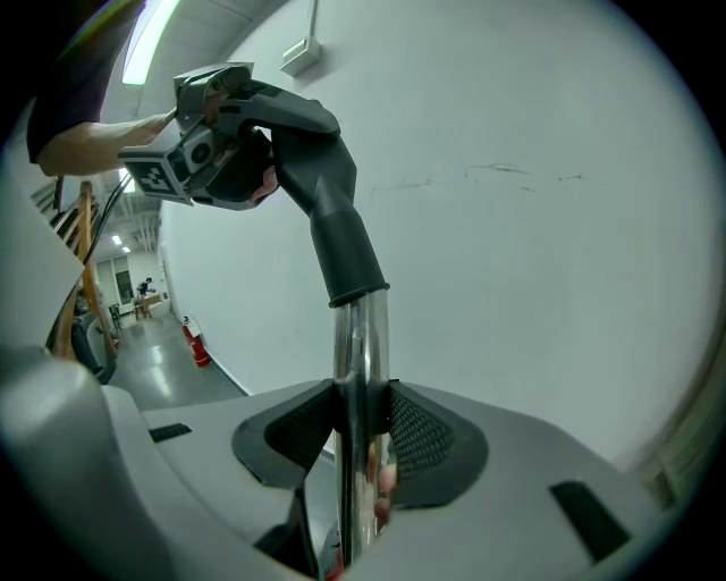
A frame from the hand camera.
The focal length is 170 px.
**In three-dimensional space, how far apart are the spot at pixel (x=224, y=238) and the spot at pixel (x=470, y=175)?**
The distance is about 70.3 cm.

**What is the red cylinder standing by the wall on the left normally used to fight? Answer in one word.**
Fire

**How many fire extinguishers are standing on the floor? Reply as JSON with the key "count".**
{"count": 1}

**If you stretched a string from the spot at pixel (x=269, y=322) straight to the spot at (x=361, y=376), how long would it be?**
Around 44.9 cm.

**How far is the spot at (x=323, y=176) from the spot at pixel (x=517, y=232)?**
Around 23.7 cm.

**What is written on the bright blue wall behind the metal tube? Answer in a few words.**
The wall is white, with only dark scuff marks.

